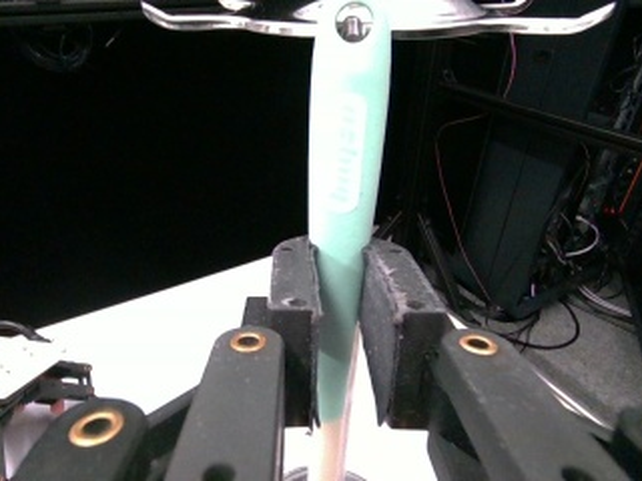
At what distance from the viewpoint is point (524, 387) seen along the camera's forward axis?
0.060m

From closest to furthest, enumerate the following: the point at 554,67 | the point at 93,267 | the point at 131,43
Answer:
1. the point at 131,43
2. the point at 93,267
3. the point at 554,67

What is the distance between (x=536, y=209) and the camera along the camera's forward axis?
1328 millimetres

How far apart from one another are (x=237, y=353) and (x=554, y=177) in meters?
1.373

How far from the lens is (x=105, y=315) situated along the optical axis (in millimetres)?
572

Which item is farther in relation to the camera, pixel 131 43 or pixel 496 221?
pixel 496 221

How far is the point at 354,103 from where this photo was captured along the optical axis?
0.083m

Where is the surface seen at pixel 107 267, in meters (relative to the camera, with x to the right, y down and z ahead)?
(-0.547, 0.069, 1.082)

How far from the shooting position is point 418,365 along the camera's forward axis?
2.94 inches

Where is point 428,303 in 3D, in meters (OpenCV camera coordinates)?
(0.018, 0.011, 0.074)

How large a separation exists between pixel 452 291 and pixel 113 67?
3.713 ft

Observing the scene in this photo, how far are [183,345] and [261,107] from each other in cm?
79.4

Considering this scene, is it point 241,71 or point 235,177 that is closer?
point 241,71

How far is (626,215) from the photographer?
64.04 inches

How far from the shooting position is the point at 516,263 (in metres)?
1.442

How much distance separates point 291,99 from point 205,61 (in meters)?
0.276

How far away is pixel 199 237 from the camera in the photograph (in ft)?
3.983

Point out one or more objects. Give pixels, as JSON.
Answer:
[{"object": "tall metal utensil stand", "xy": [382, 13]}]
